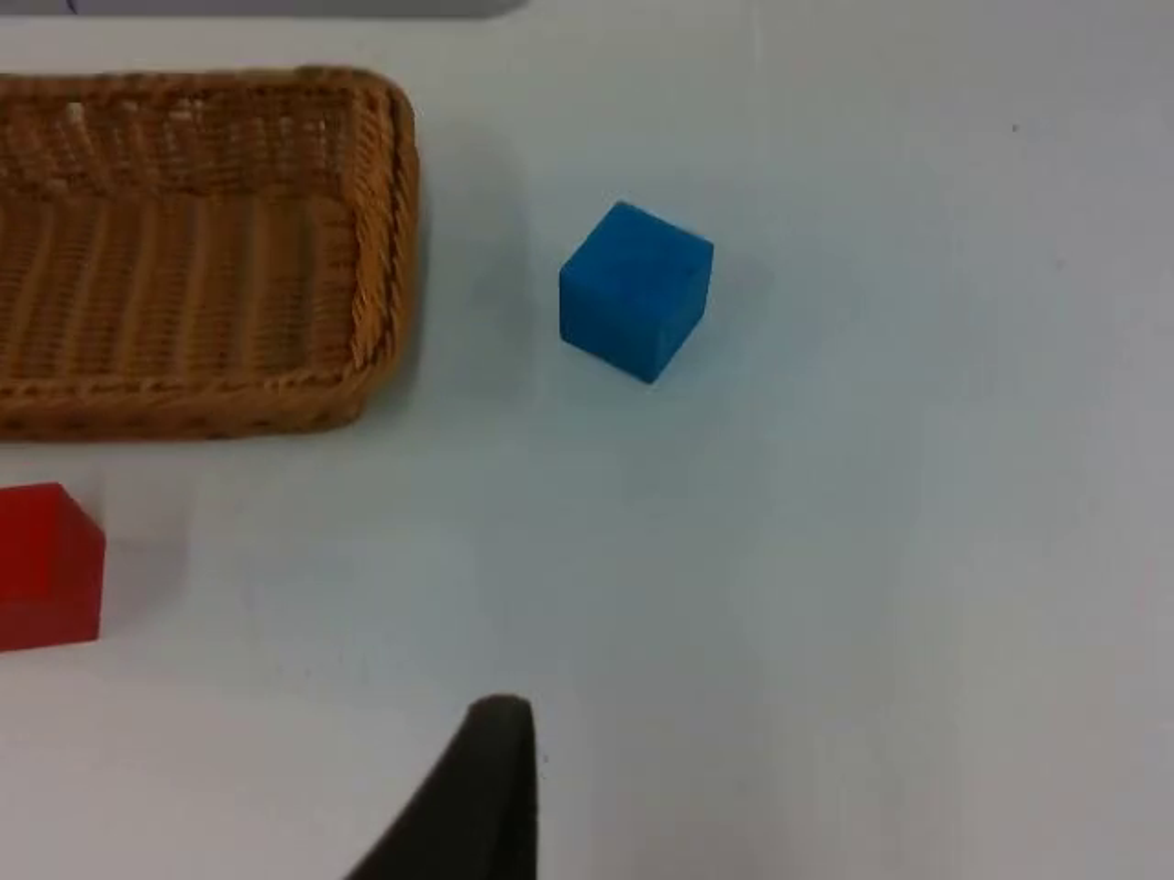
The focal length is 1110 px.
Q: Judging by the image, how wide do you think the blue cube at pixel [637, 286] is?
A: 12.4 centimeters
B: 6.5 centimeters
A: B
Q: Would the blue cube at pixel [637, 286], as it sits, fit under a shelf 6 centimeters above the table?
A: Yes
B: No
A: A
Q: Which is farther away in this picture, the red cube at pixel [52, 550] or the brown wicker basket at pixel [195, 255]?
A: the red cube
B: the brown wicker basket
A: B
